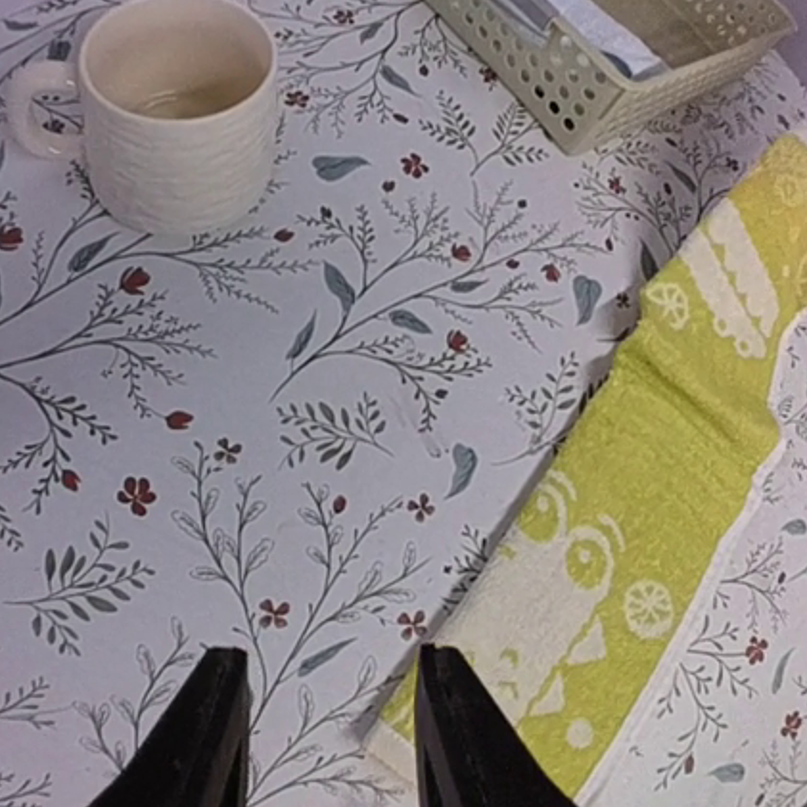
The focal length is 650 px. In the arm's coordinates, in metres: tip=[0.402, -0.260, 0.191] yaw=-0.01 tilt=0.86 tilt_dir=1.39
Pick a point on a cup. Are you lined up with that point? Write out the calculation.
Cup: at (173, 85)
Going straight down, the gripper lands at: (253, 629)
Error right in the image ≈ -0.058 m
Error up in the image ≈ 0.263 m
Image right, in the arm's axes = (cos(yaw), sin(yaw)) = (cos(-0.01), sin(-0.01)) = (1.000, -0.010)
Image up, in the arm's axes = (-sin(yaw), cos(yaw)) = (0.010, 1.000)
Move = error right × image right + error up × image up = -0.058 × (1.000, -0.010) + 0.263 × (0.010, 1.000) = (-0.055, 0.264) m
Goal = tip + move = (0.402, -0.260) + (-0.055, 0.264) = (0.347, 0.004) m
Length of the move = √((-0.055)² + 0.264²) = 0.270 m
Lined up (within 0.02 m)? 0.270 ≥ 0.02, so no
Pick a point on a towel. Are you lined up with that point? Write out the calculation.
Towel: at (570, 622)
Going straight down, the gripper lands at: (253, 629)
Error right in the image ≈ 0.150 m
Error up in the image ≈ -0.003 m
Image right, in the arm's axes = (cos(yaw), sin(yaw)) = (cos(-0.01), sin(-0.01)) = (1.000, -0.010)
Image up, in the arm's axes = (-sin(yaw), cos(yaw)) = (0.010, 1.000)
Move = error right × image right + error up × image up = 0.150 × (1.000, -0.010) + (-0.003) × (0.010, 1.000) = (0.150, -0.005) m
Goal = tip + move = (0.402, -0.260) + (0.150, -0.005) = (0.552, -0.265) m
Length of the move = √(0.150² + (-0.005)²) = 0.150 m
Lined up (within 0.02 m)? 0.150 ≥ 0.02, so no
